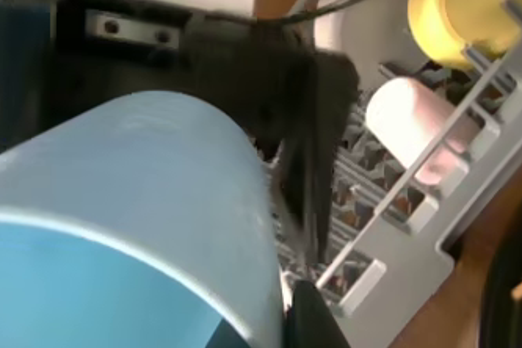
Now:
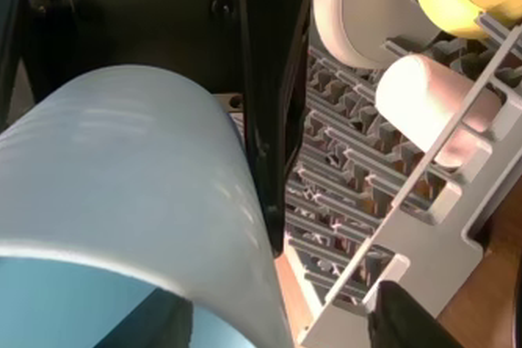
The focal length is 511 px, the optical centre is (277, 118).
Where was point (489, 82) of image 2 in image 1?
[470, 108]
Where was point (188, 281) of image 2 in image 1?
moved
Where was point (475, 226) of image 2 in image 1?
[449, 240]
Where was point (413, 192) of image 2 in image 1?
[392, 204]
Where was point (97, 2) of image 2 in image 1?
moved
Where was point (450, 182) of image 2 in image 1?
[428, 196]
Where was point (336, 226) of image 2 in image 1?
hidden
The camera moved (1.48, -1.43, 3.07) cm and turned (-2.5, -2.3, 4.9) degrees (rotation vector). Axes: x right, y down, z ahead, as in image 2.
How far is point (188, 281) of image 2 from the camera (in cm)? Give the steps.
Match in image 1: it moved, so can't triangulate
Estimated depth: about 7.4 cm
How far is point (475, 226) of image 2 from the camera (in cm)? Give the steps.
Match in image 1: (449, 240)
Lens distortion: small
With the camera's turn undone = (449, 240) rotated by (2.5, 2.3, -4.9) degrees = (479, 202)
Parallax in y = 202 - 226 = -24 px
Pixels from centre = 202 - 118 = 84 px
Depth = (focal length * move down - pixels from centre * move ahead) / parallax = (511 * (-1.43) - 84 * 3.07) / (-24) = (-730.73 - 257.88) / (-24) = -988.61 / (-24) = 41.2 cm
